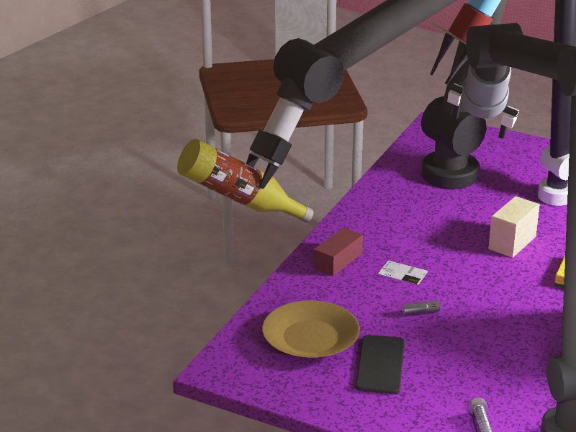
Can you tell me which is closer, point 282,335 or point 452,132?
point 282,335

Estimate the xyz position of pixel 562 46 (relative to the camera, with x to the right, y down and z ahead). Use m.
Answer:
(0.414, -0.256, 1.949)

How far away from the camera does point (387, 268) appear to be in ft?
8.432

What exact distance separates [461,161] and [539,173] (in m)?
0.195

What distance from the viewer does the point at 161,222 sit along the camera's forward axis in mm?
4012

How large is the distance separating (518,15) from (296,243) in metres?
1.691

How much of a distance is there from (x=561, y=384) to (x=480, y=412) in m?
0.173

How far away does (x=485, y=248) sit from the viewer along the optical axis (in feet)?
8.642

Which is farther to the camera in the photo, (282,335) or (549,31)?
(549,31)

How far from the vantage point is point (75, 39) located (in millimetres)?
5247

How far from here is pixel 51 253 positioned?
3.862m

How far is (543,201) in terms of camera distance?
279.1cm

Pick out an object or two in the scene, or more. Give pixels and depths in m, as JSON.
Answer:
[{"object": "card", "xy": [402, 272], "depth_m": 2.557}, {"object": "plate", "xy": [311, 328], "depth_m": 2.388}]

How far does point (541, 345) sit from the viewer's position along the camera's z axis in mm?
2351

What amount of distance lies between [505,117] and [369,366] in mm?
510

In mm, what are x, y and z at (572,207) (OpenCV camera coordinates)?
(429, -14, 1951)

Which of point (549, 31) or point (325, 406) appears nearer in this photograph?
point (325, 406)

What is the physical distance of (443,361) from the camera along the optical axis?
2.311 meters
